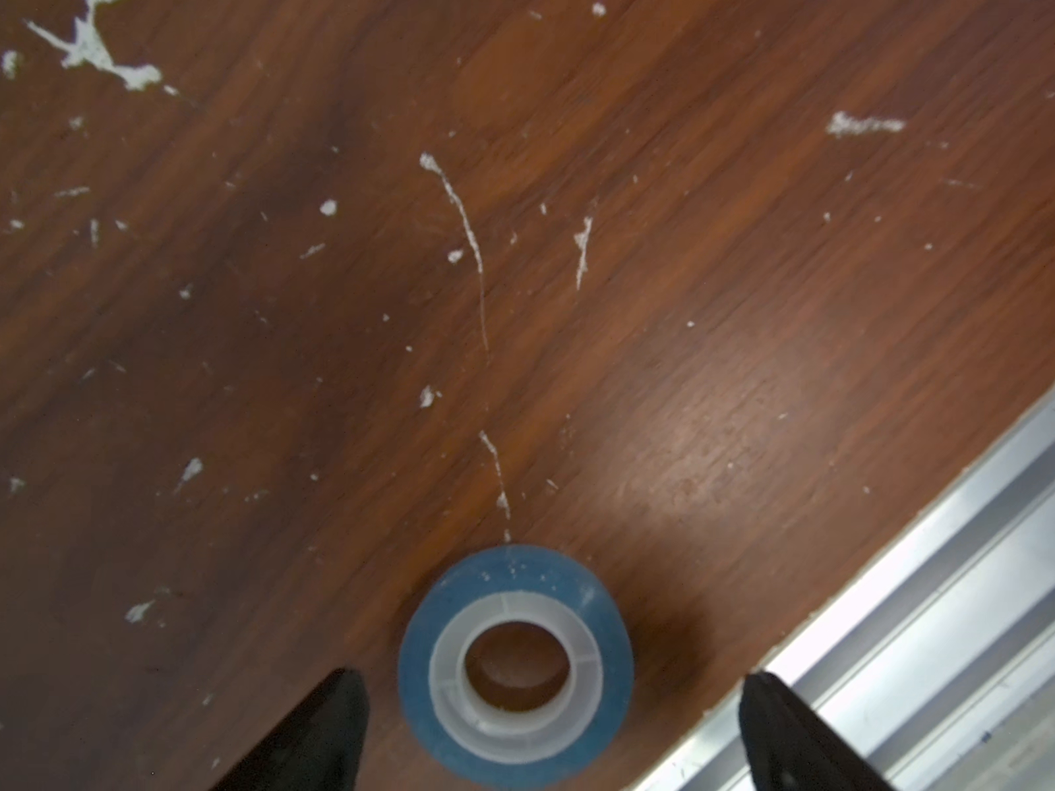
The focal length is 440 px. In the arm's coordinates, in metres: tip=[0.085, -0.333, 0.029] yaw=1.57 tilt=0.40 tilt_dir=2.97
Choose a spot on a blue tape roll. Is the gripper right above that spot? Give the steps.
Blue tape roll: at (515, 663)
Where the gripper would land: (552, 643)
Gap right in the image ≈ -0.009 m
Gap up in the image ≈ -0.005 m
Image right, in the arm's axes = (cos(yaw), sin(yaw)) = (cos(1.57), sin(1.57)) = (0.001, 1.000)
Image up, in the arm's axes = (-sin(yaw), cos(yaw)) = (-1.000, 0.001)
Move = gap right · image right + gap up · image up = -0.009 · (0.001, 1.000) + (-0.005) · (-1.000, 0.001) = (0.005, -0.009) m
Goal = tip + move = (0.085, -0.333) + (0.005, -0.009) = (0.090, -0.342) m
Distance to move = √(0.005² + (-0.009)²) = 0.010 m
Lined up (within 0.02 m)? 0.010 < 0.02, so yes
